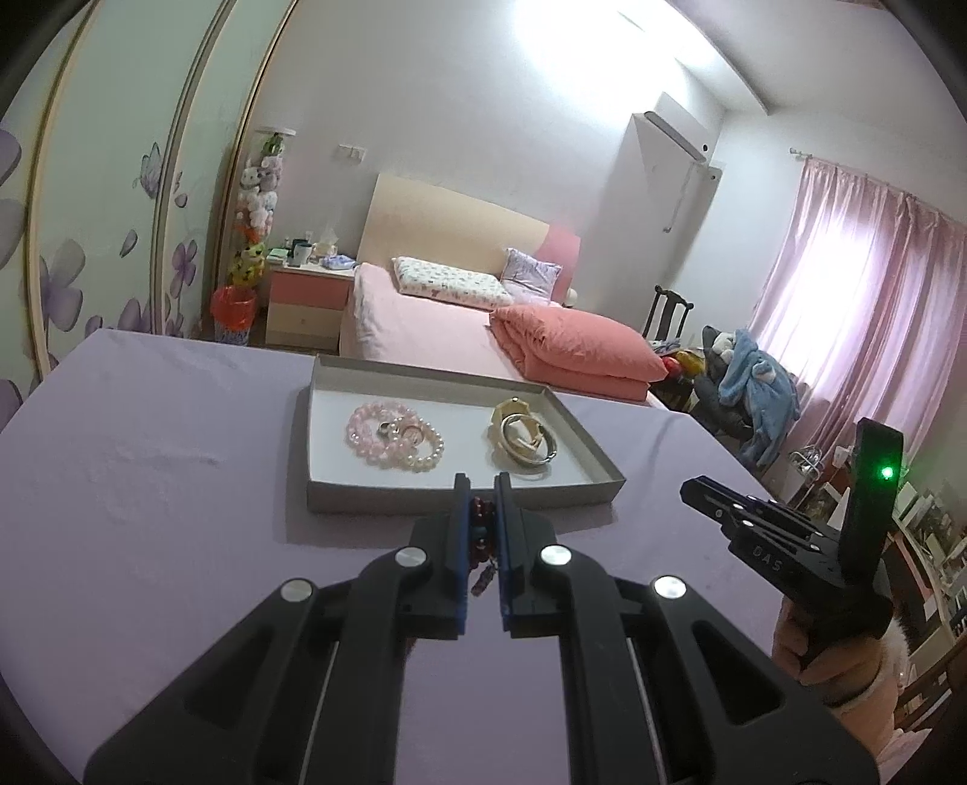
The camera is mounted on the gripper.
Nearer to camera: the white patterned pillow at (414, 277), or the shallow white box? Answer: the shallow white box
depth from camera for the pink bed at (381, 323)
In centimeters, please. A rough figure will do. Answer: 140 cm
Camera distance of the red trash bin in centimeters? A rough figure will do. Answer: 150 cm
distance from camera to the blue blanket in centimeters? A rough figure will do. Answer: 161 cm
